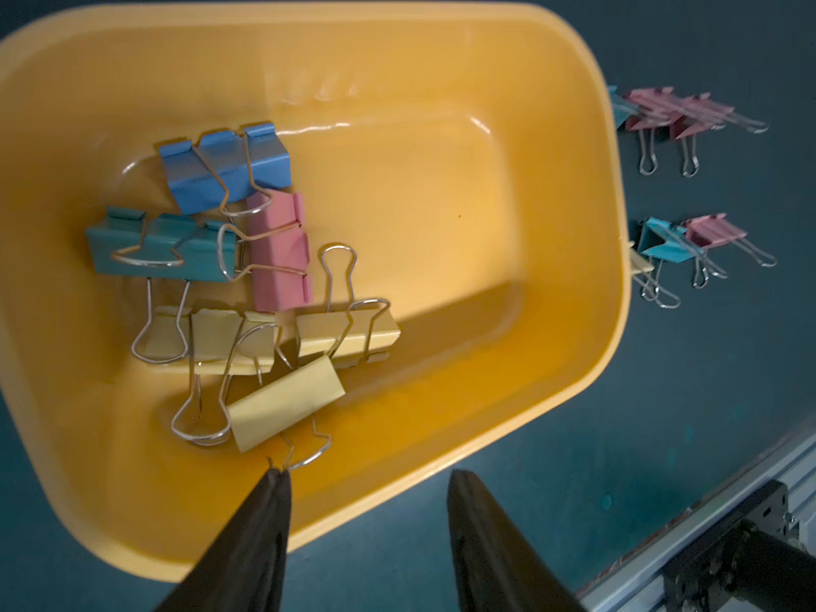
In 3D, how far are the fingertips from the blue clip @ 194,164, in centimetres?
The distance from the fingertips to the blue clip @ 194,164 is 13.5 cm.
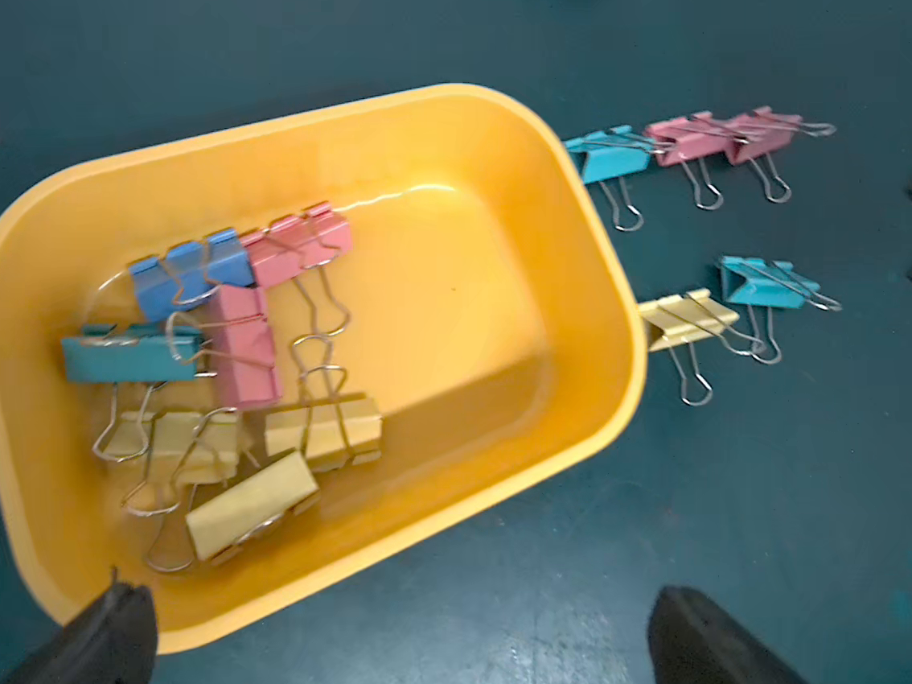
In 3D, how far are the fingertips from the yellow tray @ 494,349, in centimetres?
The distance from the fingertips to the yellow tray @ 494,349 is 19.2 cm.
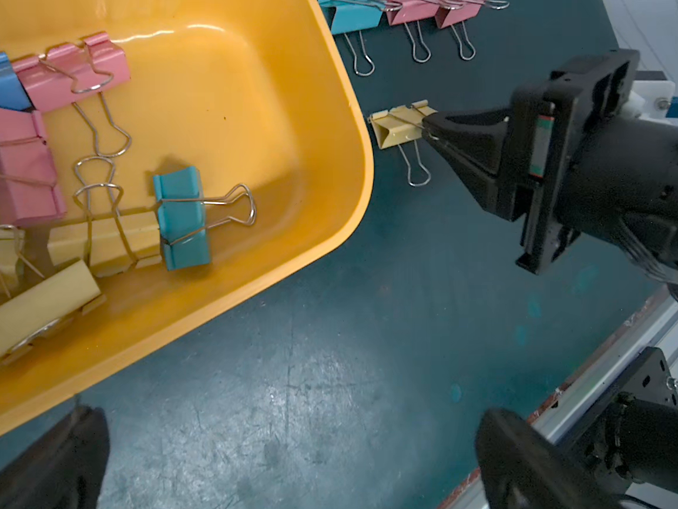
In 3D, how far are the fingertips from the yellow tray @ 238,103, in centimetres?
The distance from the fingertips to the yellow tray @ 238,103 is 19.5 cm.
